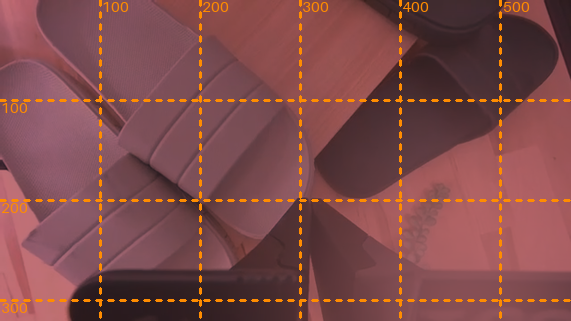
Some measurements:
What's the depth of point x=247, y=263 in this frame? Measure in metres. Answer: 0.061
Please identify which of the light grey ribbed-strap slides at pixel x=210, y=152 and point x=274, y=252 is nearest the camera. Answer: point x=274, y=252
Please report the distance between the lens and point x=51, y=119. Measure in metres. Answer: 0.229
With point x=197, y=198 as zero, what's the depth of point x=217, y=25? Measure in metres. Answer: 0.053
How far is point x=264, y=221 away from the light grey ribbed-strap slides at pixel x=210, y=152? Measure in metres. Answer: 0.067
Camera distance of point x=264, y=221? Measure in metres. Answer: 0.221
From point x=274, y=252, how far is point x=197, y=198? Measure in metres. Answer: 0.152
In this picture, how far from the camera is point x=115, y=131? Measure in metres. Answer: 0.226
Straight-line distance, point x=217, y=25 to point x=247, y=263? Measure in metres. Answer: 0.250
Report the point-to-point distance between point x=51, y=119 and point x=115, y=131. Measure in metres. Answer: 0.055
